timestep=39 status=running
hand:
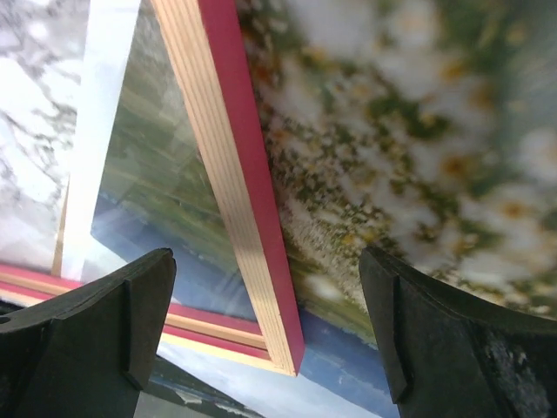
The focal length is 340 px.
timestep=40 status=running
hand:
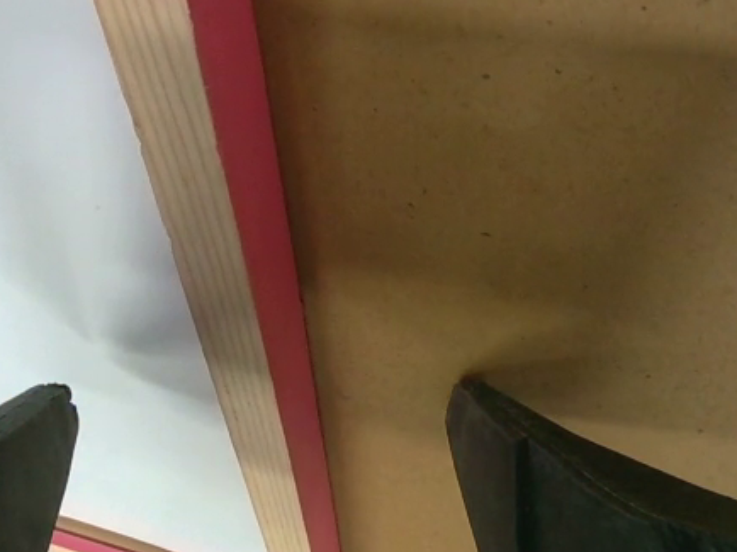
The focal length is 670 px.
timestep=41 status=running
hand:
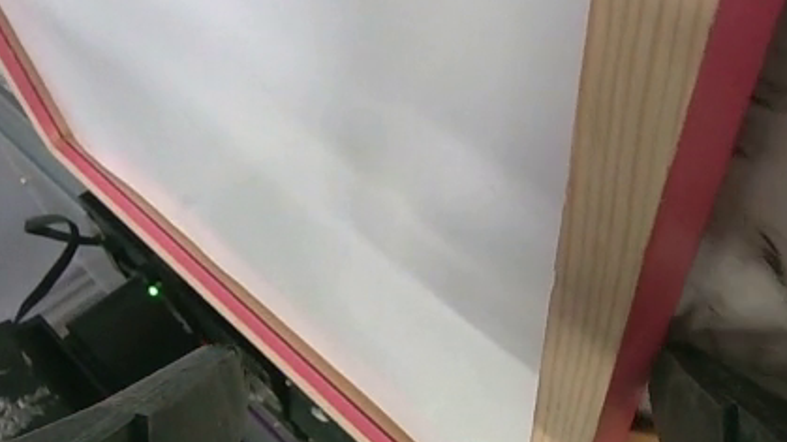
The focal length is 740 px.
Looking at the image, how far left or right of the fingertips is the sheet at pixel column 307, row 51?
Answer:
left by 1.3 in
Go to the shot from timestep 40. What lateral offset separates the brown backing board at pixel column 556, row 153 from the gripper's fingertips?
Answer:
right by 1.9 in
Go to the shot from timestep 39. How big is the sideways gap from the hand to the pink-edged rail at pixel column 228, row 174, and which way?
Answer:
left by 0.5 in
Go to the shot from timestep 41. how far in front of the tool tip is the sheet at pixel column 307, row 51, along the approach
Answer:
about 2.5 in
